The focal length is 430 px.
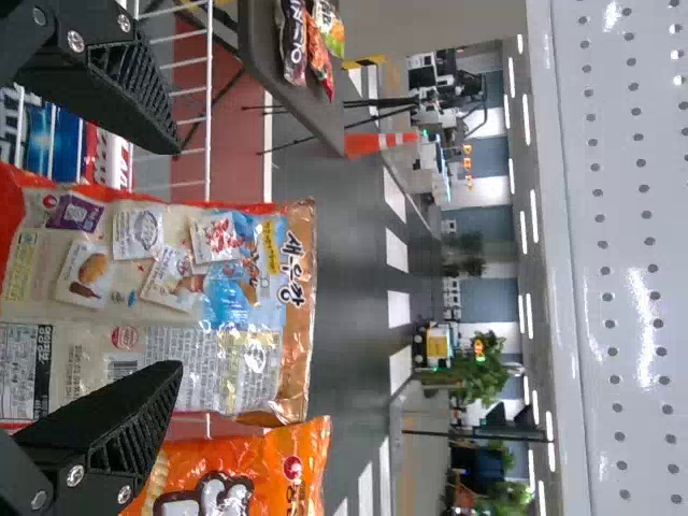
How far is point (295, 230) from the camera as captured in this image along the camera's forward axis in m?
0.32

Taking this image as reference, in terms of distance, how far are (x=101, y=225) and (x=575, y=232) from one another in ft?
0.99

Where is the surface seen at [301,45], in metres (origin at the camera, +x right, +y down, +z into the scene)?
(-0.125, -0.558, 1.118)

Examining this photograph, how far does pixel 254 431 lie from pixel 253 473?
4.0cm

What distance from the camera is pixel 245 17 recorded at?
0.98 m

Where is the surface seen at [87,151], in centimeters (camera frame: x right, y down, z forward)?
(-22.2, -8.9, 35.7)

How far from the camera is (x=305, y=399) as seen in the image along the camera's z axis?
0.995 feet

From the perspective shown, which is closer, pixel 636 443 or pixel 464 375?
pixel 636 443

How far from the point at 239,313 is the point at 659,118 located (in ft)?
0.95

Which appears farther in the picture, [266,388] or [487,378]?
[487,378]

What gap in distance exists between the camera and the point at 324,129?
1445 mm

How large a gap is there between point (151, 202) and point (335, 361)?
11.715 ft

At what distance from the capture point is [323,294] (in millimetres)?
3515

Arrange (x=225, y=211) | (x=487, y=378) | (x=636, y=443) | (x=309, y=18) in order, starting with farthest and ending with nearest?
(x=487, y=378), (x=309, y=18), (x=225, y=211), (x=636, y=443)

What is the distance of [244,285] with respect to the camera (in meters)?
0.29

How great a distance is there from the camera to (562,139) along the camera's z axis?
0.27 m

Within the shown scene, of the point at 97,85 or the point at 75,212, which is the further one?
the point at 75,212

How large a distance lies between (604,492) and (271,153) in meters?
2.71

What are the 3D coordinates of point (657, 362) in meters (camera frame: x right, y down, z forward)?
(0.177, 0.062, 0.240)

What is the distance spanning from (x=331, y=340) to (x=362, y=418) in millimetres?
1183

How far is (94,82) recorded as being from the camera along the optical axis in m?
0.10

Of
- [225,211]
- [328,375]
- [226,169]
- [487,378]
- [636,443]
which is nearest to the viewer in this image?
[636,443]

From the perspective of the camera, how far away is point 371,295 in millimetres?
4727
